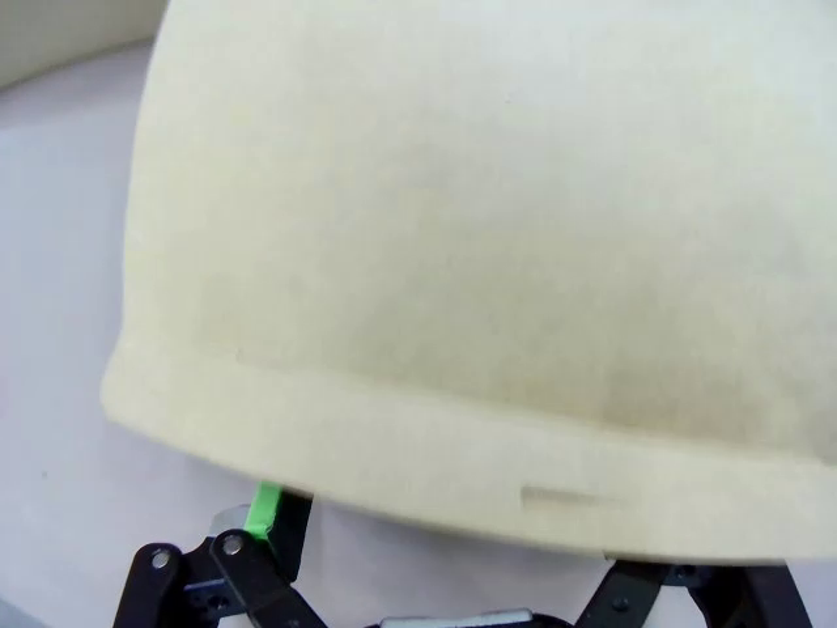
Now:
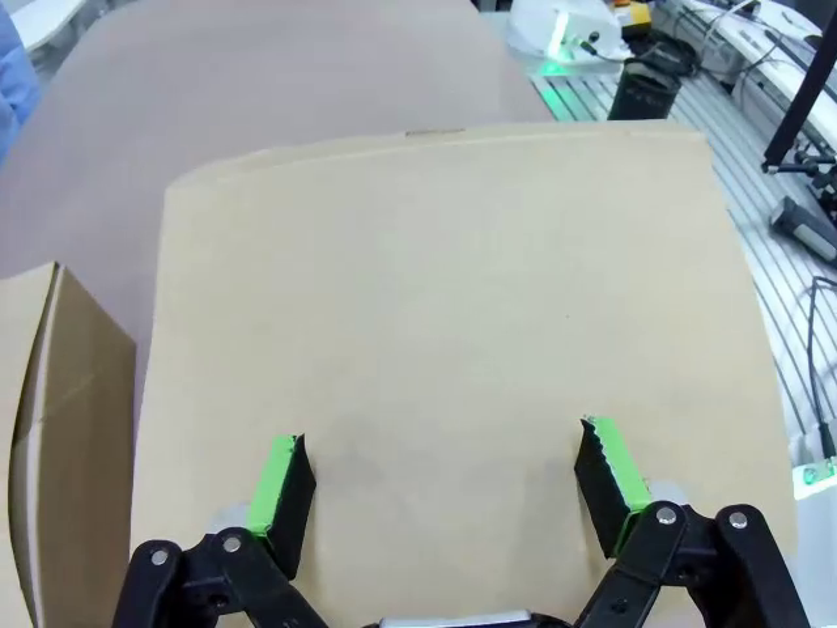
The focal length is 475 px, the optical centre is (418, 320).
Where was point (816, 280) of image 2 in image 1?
out of view
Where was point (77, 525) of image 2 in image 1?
out of view
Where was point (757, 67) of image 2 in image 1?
out of view
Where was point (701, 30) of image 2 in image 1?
out of view
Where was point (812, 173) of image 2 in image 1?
out of view
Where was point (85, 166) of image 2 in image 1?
out of view
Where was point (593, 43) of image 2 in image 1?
out of view
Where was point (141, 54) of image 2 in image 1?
out of view
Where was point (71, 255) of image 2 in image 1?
out of view
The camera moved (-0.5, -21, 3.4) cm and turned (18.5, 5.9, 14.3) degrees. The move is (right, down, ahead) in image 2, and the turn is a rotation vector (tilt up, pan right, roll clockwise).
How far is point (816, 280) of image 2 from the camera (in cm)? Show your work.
Same point in image 1: out of view, so can't triangulate
Estimated depth ≈ 45.9 cm
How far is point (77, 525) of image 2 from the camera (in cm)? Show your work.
Same point in image 1: out of view, so can't triangulate
Estimated depth ≈ 15.8 cm
